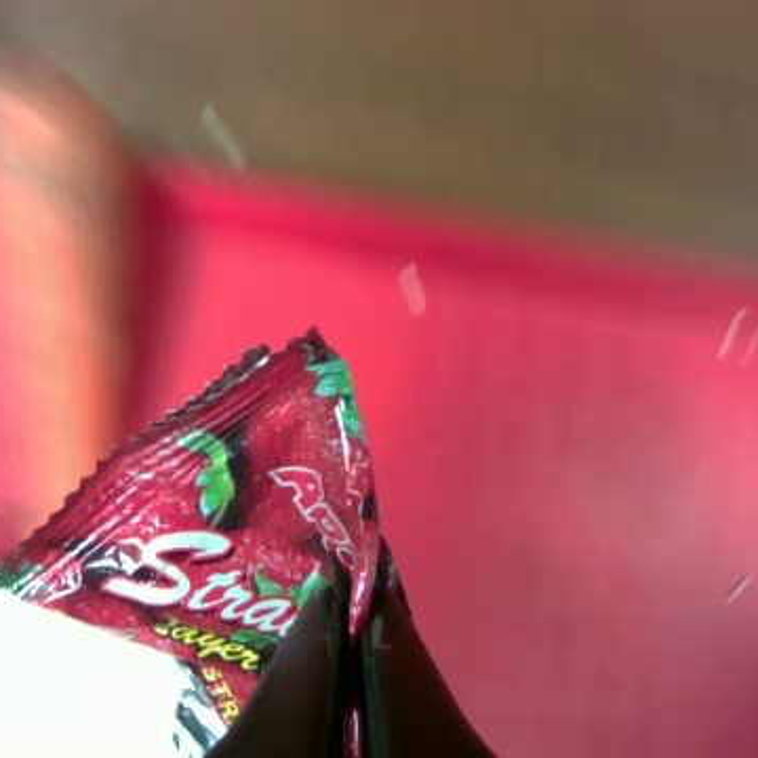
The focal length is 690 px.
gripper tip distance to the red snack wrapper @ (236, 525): 2.4 cm
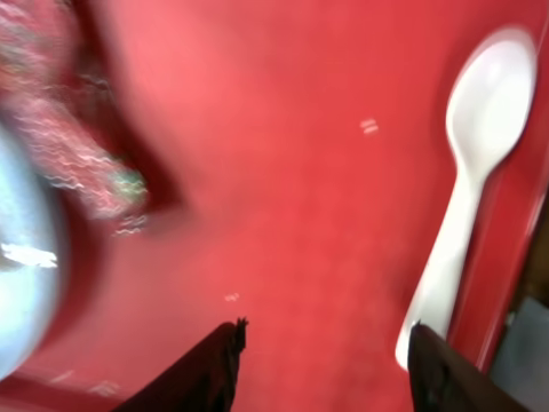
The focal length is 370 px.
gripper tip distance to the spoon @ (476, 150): 11.3 cm
